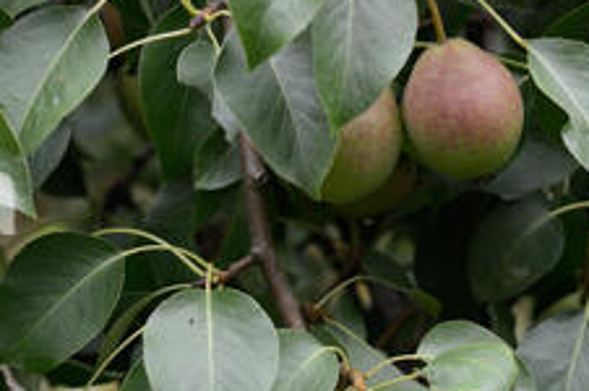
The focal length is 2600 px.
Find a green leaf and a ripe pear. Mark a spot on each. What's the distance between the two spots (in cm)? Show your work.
Green leaf: at (209, 371), depth ≈ 112.7 cm
Ripe pear: at (462, 110), depth ≈ 123.1 cm
Offset in the image plane ≈ 17.3 cm
Depth offset = 123.1 - 112.7 = 10.4 cm
Distance = √(offset in the image plane² + depth offset²) = √(17.3² + 10.4²) = 20.2 cm
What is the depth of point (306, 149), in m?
1.173
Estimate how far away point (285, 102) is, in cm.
117.4
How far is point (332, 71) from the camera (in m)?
1.124
